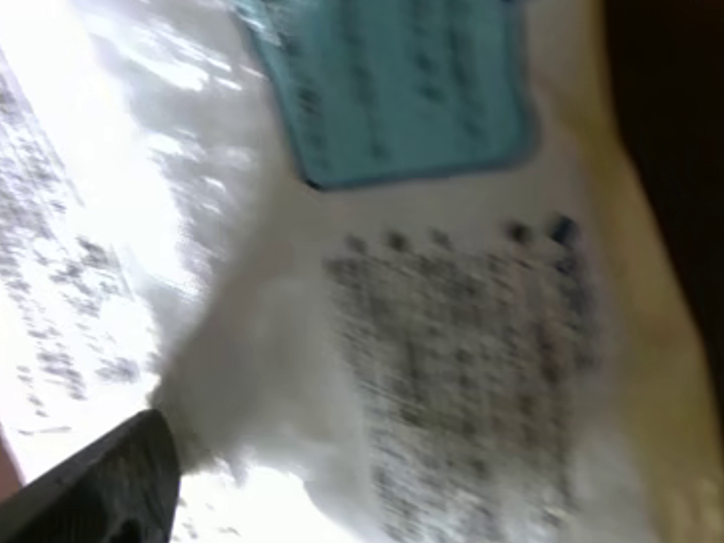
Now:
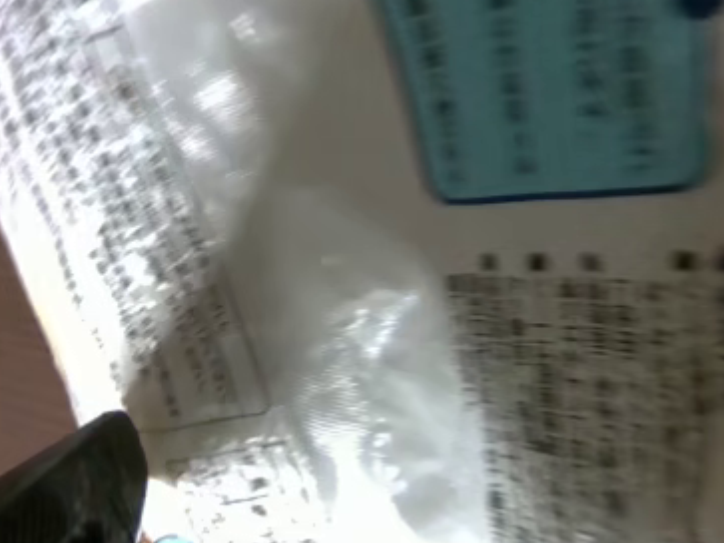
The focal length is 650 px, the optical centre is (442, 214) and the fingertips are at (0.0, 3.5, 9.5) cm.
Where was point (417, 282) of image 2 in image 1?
[296, 269]
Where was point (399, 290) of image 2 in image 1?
[280, 278]
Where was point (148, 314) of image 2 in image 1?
[48, 315]
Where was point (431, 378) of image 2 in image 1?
[317, 362]
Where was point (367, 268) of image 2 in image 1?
[256, 259]
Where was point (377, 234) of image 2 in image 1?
[263, 225]
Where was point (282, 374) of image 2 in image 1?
[184, 366]
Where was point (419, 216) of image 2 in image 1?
[294, 205]
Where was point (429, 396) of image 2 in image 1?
[317, 380]
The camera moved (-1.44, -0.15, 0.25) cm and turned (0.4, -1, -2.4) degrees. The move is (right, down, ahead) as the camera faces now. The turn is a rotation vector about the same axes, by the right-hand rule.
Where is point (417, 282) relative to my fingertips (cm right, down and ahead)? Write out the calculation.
Same point in image 1: (296, 269)
Lens distortion: small
Without the rotation = (296, 269) rotated by (-0.4, 1, 2.4) degrees = (306, 267)
Parallax in x = 306 - 417 = -111 px
Pixels from centre = 306 - 442 = -136 px
Depth = (focal length * move right - pixels from centre * move ahead) / parallax = (650 * (-1.44) - (-136) * 0.25) / (-111) = (-936 - (-34)) / (-111) = -902 / (-111) = 8.1 cm
Right of the camera = (x - centre x) * depth / focal length = (417 - 442) * 8.1 / 650 = -0.3 cm
Down from the camera = (y - centre y) * depth / focal length = (282 - 214) * 8.1 / 650 = 0.8 cm
Offset = (right, down, depth) - fingertips = (-0.3, 0.8, 8.1) - (0.0, 3.5, 9.5) = (-0.3, -2.7, -1.4) cm
Between the fingers? no
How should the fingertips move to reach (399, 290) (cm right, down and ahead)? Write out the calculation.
Same point in image 1: (280, 278)
Lens distortion: small
Without the rotation = (280, 278) rotated by (-0.4, 1, 2.4) degrees = (289, 276)
Parallax in x = 289 - 399 = -110 px
Pixels from centre = 289 - 442 = -153 px
Depth = (focal length * move right - pixels from centre * move ahead) / parallax = (650 * (-1.44) - (-153) * 0.25) / (-110) = (-936 - (-38.25)) / (-110) = -897.75 / (-110) = 8.2 cm
Right of the camera = (x - centre x) * depth / focal length = (399 - 442) * 8.2 / 650 = -0.5 cm
Down from the camera = (y - centre y) * depth / focal length = (290 - 214) * 8.2 / 650 = 1.0 cm
Offset = (right, down, depth) - fingertips = (-0.5, 1.0, 8.2) - (0.0, 3.5, 9.5) = (-0.5, -2.5, -1.3) cm
Between the fingers? no
